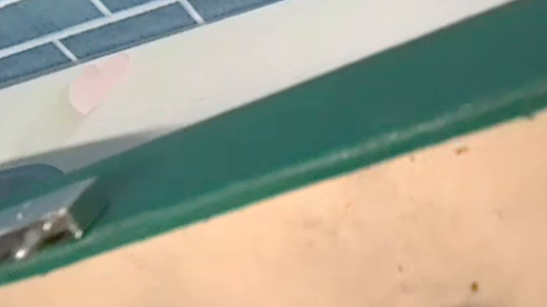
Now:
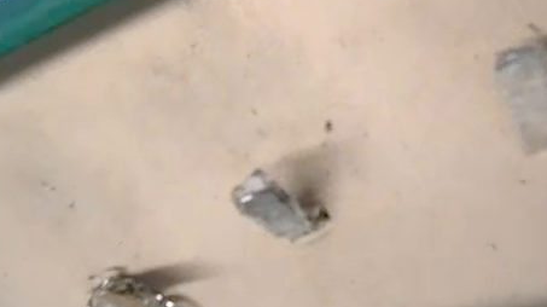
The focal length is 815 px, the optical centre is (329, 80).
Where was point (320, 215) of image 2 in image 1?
out of view
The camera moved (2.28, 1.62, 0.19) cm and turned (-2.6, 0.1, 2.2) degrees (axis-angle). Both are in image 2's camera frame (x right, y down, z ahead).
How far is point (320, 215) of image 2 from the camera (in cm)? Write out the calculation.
Same point in image 1: out of view, so can't triangulate
Depth ≈ 12.5 cm
